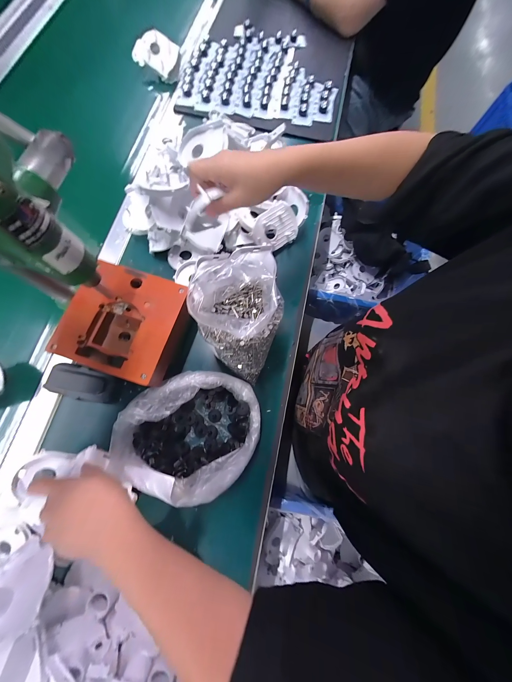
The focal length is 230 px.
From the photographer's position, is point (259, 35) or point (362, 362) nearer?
point (362, 362)

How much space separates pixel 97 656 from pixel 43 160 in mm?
508

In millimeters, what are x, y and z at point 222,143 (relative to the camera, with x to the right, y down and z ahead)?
(-51, -304, 350)

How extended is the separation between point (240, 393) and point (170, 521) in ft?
0.650

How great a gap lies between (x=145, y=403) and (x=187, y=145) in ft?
1.348

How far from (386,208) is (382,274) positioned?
1.431ft

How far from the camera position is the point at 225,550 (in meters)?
0.316

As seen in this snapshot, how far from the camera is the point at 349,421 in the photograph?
0.228 m

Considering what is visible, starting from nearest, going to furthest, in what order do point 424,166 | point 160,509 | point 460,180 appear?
point 460,180, point 424,166, point 160,509

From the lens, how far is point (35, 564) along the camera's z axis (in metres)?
0.254

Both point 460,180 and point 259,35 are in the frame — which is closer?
point 460,180

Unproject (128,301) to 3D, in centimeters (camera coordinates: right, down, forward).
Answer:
(-18.4, -5.8, 33.0)

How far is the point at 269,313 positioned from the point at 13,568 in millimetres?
411

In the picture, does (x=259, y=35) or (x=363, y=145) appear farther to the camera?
(x=259, y=35)

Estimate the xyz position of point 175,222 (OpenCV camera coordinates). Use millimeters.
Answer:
(-133, -196, 376)

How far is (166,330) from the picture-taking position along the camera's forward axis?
325 millimetres

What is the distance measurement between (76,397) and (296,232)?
1.489 ft

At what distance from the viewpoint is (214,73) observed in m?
0.517

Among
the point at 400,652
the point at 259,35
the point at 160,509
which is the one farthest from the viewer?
the point at 259,35

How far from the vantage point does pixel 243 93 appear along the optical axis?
0.509 metres

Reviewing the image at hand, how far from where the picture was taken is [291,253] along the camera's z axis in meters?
0.442

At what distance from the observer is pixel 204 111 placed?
0.507 m

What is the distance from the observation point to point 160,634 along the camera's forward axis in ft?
0.628
